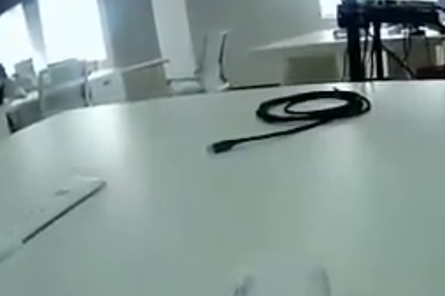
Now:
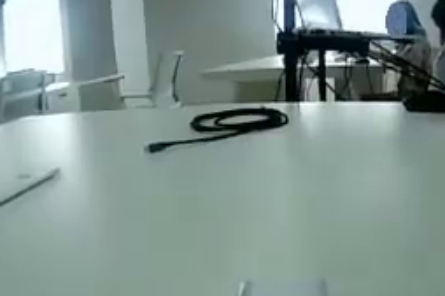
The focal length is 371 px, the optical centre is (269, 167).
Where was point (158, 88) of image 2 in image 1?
[205, 70]
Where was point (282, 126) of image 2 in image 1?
[365, 113]
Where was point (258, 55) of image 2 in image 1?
[307, 30]
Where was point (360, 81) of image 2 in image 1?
[417, 54]
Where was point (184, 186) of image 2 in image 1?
[271, 206]
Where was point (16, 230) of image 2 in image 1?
[52, 278]
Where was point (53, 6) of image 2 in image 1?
out of view
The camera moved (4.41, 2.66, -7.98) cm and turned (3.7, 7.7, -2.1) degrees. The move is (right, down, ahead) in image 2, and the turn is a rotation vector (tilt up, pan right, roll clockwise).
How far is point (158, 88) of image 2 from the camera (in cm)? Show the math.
Match in image 1: (205, 70)
Lens distortion: too large to triangulate
Estimated depth: about 303.4 cm
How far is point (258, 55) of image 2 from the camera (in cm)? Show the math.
Match in image 1: (307, 30)
Lens distortion: too large to triangulate
Estimated depth: about 469.4 cm
